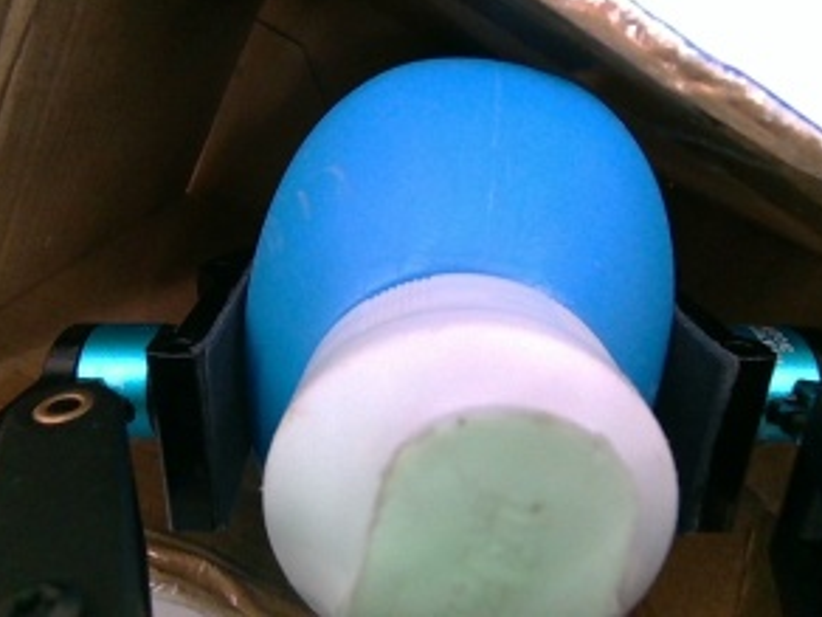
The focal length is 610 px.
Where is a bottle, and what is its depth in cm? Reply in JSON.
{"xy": [499, 178], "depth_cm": 7.8}
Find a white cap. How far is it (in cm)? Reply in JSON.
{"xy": [471, 471], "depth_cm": 5.2}
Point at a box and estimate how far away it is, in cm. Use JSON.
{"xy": [111, 74], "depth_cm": 12.1}
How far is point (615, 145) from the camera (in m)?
0.085
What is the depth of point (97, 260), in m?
0.155
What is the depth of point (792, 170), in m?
0.066
